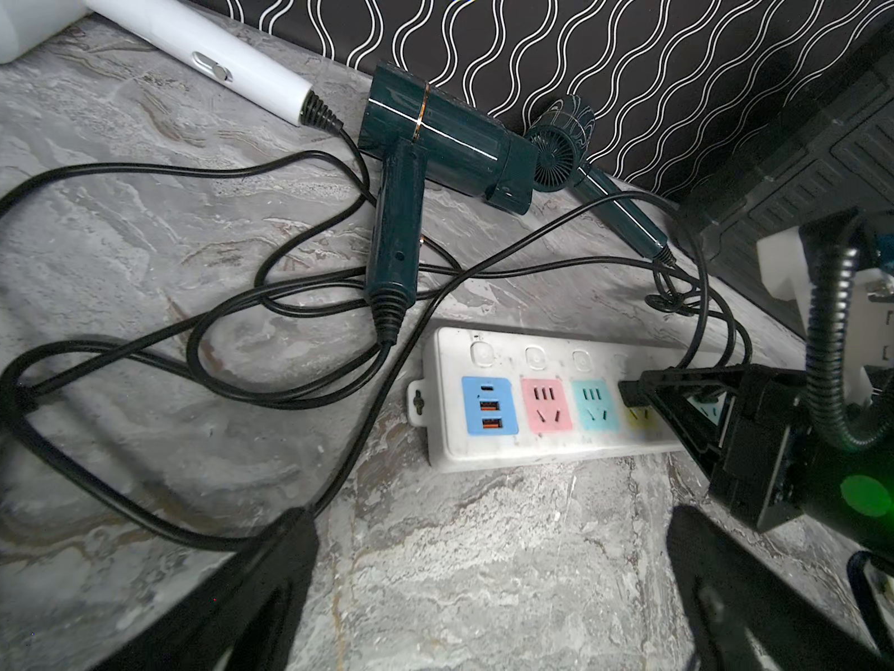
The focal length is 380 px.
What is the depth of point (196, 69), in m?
0.268
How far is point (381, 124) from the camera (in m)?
0.283
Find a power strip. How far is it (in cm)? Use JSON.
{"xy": [515, 399], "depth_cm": 23.5}
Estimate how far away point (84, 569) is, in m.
0.144
